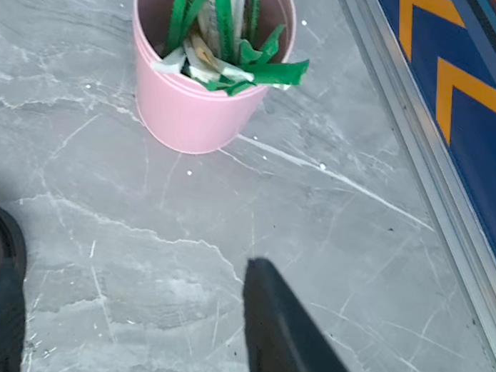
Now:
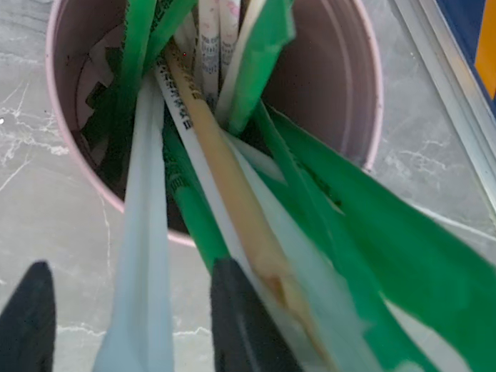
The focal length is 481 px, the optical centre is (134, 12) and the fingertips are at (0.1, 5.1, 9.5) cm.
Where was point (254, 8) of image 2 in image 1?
out of view
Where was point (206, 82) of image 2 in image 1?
[212, 36]
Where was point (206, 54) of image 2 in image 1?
[212, 18]
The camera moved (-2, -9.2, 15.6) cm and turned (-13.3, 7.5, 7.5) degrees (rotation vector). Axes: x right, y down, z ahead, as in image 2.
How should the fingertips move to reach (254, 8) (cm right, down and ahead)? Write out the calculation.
Same point in image 1: out of view, so can't triangulate
Estimated depth ≈ 11.5 cm
Right of the camera = (x - centre x) × depth / focal length = (254 - 134) × 11.5 / 481 = 2.9 cm
Down from the camera = (y - centre y) × depth / focal length = (8 - 12) × 11.5 / 481 = -0.1 cm
From the fingertips = (right, down, depth) - fingertips = (2.9, -0.1, 11.5) - (0.1, 5.1, 9.5) = (2.8, -5.2, 2.0) cm
Between the fingers? no
